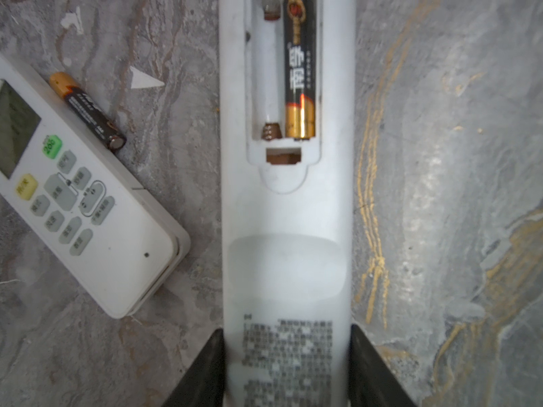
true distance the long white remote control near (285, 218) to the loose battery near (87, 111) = 11.4 cm.
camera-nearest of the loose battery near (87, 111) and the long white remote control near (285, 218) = The long white remote control.
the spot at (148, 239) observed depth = 10.9 cm.
